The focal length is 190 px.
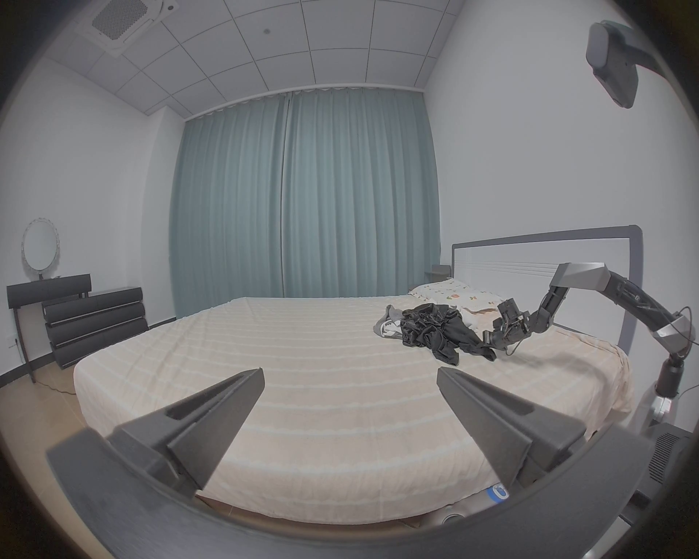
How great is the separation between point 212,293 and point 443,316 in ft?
7.779

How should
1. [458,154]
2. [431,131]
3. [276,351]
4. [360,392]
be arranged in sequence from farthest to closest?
[431,131]
[458,154]
[276,351]
[360,392]

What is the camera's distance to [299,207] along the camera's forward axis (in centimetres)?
186.9

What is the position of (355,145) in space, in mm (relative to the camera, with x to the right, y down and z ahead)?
(80, -1462, 1799)

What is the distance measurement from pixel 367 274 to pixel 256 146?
1962 millimetres

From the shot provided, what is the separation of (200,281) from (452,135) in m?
3.169

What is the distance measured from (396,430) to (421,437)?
0.164ft

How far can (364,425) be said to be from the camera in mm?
319

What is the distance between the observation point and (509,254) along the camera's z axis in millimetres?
919

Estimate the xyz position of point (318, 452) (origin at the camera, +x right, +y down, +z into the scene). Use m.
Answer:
(-0.052, 0.302, 0.254)

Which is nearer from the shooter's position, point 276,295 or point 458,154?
point 458,154

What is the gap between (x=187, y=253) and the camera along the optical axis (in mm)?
1905

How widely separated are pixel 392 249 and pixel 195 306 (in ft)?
8.112

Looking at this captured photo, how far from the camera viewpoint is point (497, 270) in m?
1.034

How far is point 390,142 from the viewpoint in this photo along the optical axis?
5.903 ft

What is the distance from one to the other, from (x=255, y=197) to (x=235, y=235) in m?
0.476

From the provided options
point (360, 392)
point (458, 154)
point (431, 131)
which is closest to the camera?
point (360, 392)

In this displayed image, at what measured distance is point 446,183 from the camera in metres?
1.645

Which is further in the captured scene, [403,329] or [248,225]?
[248,225]

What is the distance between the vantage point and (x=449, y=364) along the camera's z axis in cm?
50.9

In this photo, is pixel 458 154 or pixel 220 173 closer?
pixel 458 154

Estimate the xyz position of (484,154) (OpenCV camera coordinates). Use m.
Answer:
(0.993, -0.908, 1.028)

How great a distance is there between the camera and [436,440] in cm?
25.9
